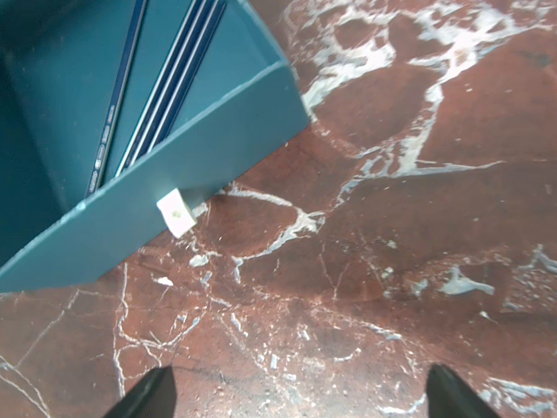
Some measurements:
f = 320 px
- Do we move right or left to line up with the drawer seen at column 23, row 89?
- Left!
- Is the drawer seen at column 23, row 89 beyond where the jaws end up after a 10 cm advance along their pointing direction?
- Yes
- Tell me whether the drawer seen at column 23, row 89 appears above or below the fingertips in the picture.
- Above
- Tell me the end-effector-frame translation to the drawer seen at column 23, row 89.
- 22.3 cm left, 5.1 cm up and 20.0 cm forward
